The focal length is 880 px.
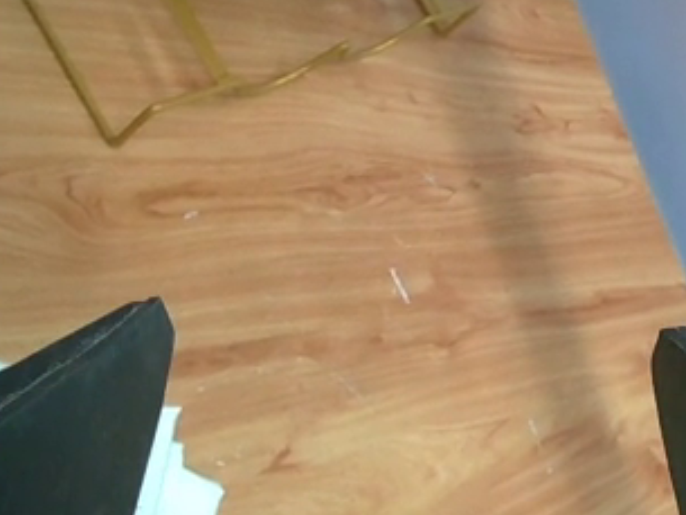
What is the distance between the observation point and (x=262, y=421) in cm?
49.6

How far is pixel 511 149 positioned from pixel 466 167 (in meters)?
0.068

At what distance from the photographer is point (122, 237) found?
1.596 ft

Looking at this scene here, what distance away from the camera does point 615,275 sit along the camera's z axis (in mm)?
761

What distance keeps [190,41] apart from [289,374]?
201 millimetres

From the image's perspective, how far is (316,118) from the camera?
60.8 centimetres

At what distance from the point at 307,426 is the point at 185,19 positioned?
24.6 cm

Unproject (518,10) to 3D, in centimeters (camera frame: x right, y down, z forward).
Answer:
(17.0, -23.9, 83.1)

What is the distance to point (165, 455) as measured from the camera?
43.0cm

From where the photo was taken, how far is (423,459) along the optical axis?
55.5 centimetres

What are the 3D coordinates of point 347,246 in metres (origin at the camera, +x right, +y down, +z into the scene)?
(0.004, -0.008, 0.582)

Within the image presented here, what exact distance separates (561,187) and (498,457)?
0.895 ft

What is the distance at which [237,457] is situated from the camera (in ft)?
1.572

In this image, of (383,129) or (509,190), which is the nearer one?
(383,129)

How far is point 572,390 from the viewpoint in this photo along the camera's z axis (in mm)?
668

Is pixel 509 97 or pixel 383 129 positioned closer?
pixel 383 129

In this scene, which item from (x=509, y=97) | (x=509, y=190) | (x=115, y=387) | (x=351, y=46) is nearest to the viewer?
(x=115, y=387)

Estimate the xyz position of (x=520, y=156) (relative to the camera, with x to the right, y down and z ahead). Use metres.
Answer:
(0.152, -0.087, 0.740)

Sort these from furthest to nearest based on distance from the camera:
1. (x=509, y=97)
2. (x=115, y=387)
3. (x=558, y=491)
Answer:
(x=509, y=97), (x=558, y=491), (x=115, y=387)

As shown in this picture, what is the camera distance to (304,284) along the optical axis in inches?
21.64

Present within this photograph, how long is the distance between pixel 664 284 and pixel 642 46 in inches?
11.33

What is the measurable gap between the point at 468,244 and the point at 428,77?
14.6 cm

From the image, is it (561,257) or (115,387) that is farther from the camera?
(561,257)
